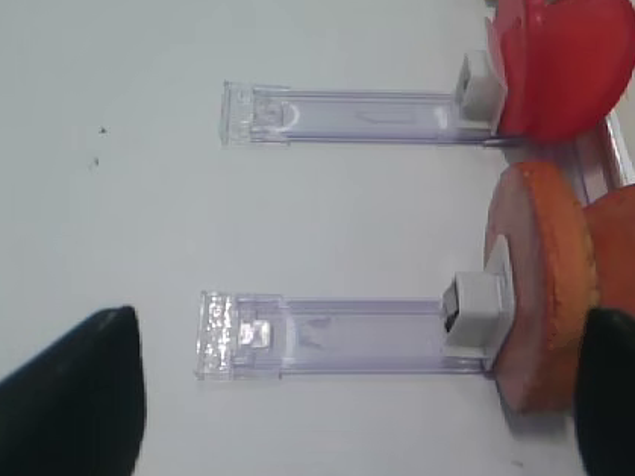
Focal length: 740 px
Looking at this photo, what's the depth of the surface at [150, 410]?
Answer:
0.321 m.
How far back from the lens is the surface at [320, 281]?
Answer:
0.351 m.
So how far away from us is the surface at [332, 206] in this picture?
Answer:
0.372 m.
